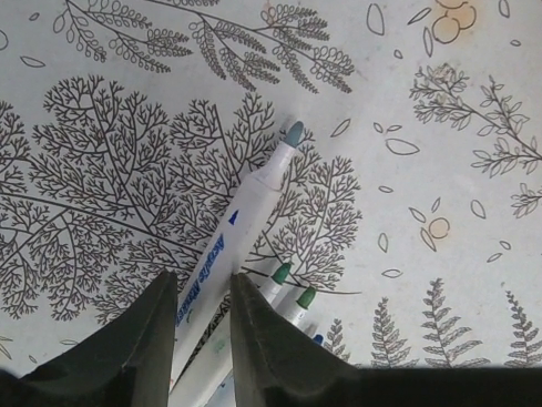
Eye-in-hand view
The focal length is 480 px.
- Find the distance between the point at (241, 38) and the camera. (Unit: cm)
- Looks like 13.7 centimeters.
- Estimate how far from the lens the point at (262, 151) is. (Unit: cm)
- About 14.7 centimeters.
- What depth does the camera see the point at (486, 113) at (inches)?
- 6.2 inches.
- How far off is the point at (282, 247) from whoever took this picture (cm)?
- About 15.8 centimeters from the camera.
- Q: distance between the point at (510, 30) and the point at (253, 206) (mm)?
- About 92 millimeters apart.
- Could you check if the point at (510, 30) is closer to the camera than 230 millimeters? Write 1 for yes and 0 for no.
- 1
